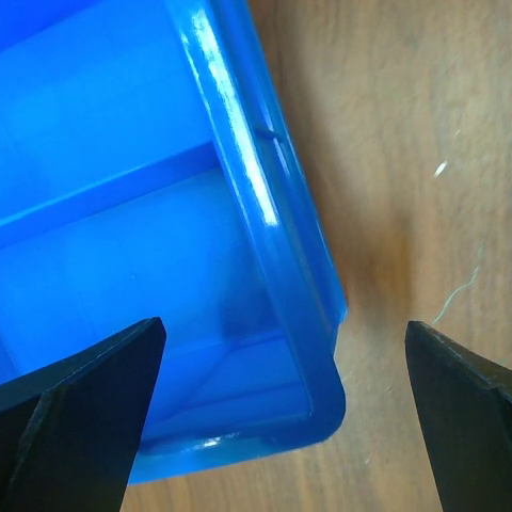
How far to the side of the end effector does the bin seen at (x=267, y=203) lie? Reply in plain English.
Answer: Measured sideways from the fingers, the position of the bin seen at (x=267, y=203) is 2 mm left.
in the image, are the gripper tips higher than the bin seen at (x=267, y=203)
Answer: No.
